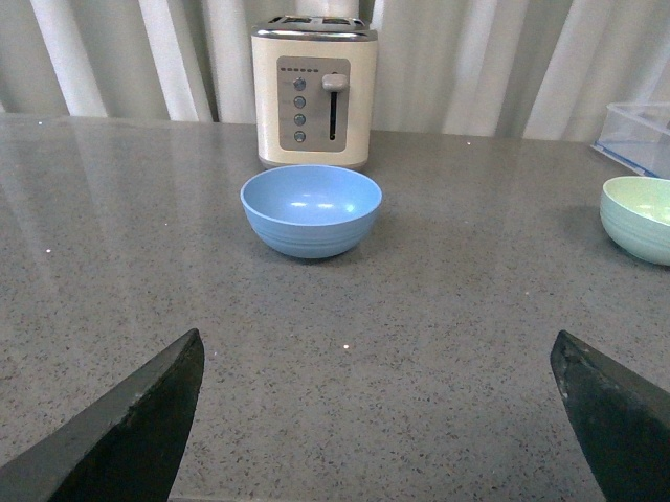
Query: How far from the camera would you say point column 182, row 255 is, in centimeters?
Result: 40.1 cm
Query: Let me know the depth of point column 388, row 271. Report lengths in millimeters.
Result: 390 mm
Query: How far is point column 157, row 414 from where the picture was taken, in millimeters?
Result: 78 mm
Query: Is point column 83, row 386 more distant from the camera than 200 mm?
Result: Yes
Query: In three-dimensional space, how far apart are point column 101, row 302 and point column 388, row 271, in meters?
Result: 0.247 m
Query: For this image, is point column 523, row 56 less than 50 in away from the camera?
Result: Yes
